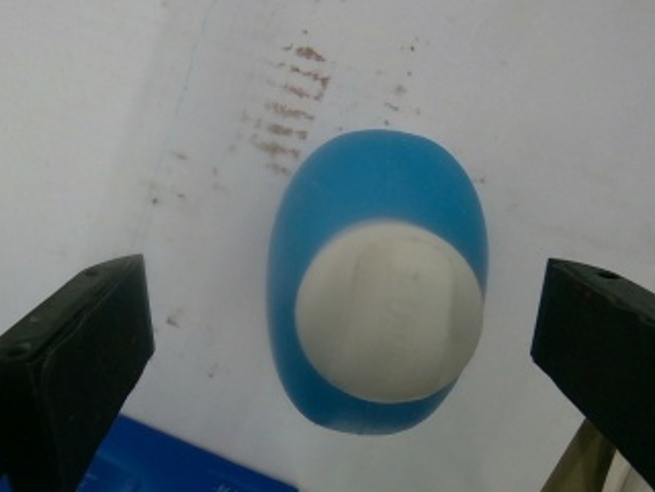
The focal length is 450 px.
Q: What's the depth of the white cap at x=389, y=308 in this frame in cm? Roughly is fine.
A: approximately 7 cm
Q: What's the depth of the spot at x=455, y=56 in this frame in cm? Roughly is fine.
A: approximately 24 cm
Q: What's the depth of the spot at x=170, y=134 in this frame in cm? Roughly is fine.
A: approximately 25 cm
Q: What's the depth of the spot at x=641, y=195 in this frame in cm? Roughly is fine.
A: approximately 25 cm
